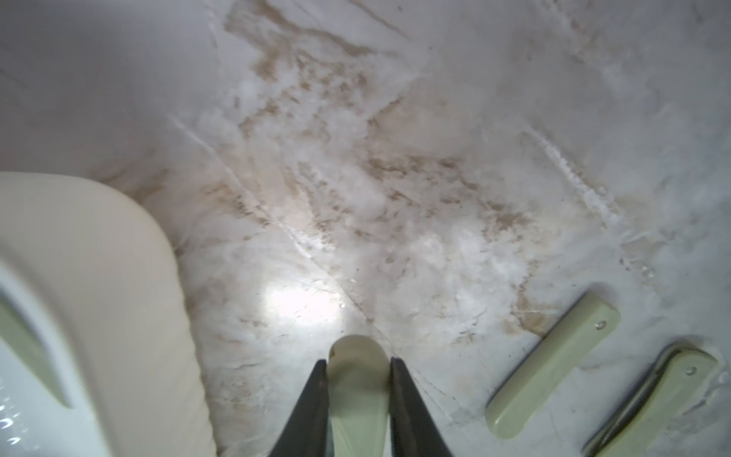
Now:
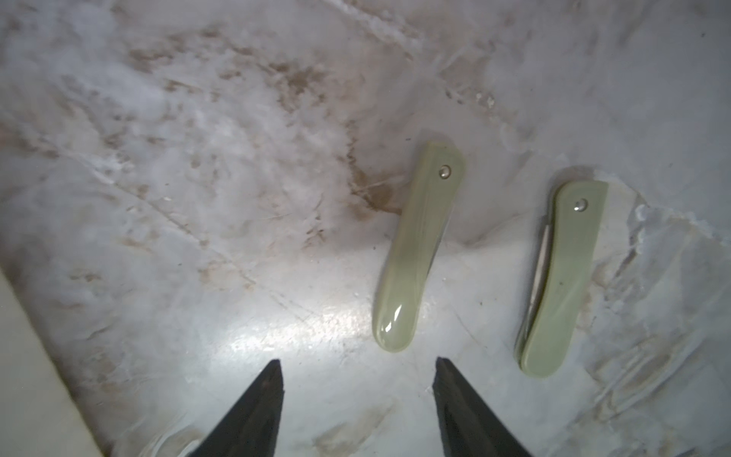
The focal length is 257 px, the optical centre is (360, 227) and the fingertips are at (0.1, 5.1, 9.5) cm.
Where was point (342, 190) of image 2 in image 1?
[503, 309]
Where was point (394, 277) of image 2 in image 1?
[525, 387]
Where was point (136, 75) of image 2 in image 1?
[367, 179]
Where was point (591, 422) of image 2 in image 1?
out of view
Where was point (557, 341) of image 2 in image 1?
[622, 454]
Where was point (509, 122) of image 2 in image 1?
[658, 292]
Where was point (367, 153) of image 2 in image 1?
[537, 287]
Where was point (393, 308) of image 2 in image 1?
[511, 406]
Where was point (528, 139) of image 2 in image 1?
[666, 307]
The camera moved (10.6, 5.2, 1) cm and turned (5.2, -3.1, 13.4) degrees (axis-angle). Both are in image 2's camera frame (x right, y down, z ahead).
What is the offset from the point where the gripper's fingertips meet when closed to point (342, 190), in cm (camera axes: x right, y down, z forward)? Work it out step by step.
Same point in image 1: (503, 309)
Lens distortion: small
Corrected for the turn = (503, 309) rotated by (-5.2, 3.1, -13.4) degrees = (545, 299)
Shift in x = 545 − 342 = 203 px
Pixels from centre = 545 − 360 = 185 px
Depth = (focal length × move right − pixels from centre × move ahead) / shift = (257 × 10.6 − 185 × 1) / 203 = (2724.2 − 185) / 203 = 2539.2 / 203 = 12.5 cm
Right of the camera ≈ -0.9 cm
Down from the camera ≈ -1.6 cm
Offset = (right, down, depth) − fingertips = (-0.9, -1.6, 12.5) − (0.1, 5.1, 9.5) = (-1.0, -6.7, 3.0) cm
Between the fingers? no
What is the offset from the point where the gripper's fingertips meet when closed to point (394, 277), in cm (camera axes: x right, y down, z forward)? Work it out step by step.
Same point in image 1: (525, 387)
Lens distortion: small
Corrected for the turn = (525, 387) rotated by (-5.2, 3.1, -13.4) degrees = (595, 379)
Shift in x = 595 − 394 = 201 px
Pixels from centre = 595 − 360 = 235 px
Depth = (focal length × move right − pixels from centre × move ahead) / shift = (257 × 10.6 − 235 × 1) / 201 = (2724.2 − 235) / 201 = 2489.2 / 201 = 12.4 cm
Right of the camera = (x − centre x) × depth / focal length = (394 − 360) × 12.4 / 257 = 1.6 cm
Down from the camera = (y − centre y) × depth / focal length = (277 − 227) × 12.4 / 257 = 2.4 cm
Offset = (right, down, depth) − fingertips = (1.6, 2.4, 12.4) − (0.1, 5.1, 9.5) = (1.5, -2.7, 2.9) cm
Between the fingers? no
